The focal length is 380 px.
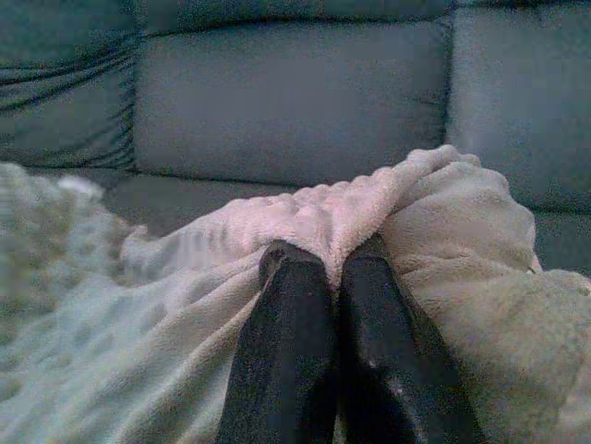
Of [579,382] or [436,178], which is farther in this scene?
[436,178]

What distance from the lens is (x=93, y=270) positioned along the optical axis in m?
0.170

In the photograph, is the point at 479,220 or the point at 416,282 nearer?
the point at 416,282

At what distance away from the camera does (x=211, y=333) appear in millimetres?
95

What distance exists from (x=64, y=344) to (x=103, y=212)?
0.109 m

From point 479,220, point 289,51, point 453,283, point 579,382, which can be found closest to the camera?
point 579,382

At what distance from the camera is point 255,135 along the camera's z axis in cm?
61.4

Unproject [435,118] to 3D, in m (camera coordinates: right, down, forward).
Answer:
(0.212, -0.150, 0.565)

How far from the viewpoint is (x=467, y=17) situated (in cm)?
54.2

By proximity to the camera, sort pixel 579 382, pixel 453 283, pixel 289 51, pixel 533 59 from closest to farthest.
pixel 579 382
pixel 453 283
pixel 533 59
pixel 289 51

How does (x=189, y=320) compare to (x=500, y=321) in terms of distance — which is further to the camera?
(x=189, y=320)

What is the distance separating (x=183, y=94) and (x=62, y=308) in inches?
22.77

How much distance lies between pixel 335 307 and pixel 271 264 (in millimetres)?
19

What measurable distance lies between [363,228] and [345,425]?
0.042 meters

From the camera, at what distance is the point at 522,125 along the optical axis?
1.684 feet

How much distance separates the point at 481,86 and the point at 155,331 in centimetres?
57.7

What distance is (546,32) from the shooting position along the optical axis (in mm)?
507

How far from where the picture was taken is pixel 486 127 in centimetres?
53.2

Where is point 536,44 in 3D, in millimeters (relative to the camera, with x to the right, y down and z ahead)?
(329, -237, 508)

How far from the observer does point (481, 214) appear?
11.9 cm

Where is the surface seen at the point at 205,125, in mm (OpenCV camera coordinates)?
(-156, -159, 640)

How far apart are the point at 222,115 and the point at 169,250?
49.9 centimetres

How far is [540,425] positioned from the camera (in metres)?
0.062
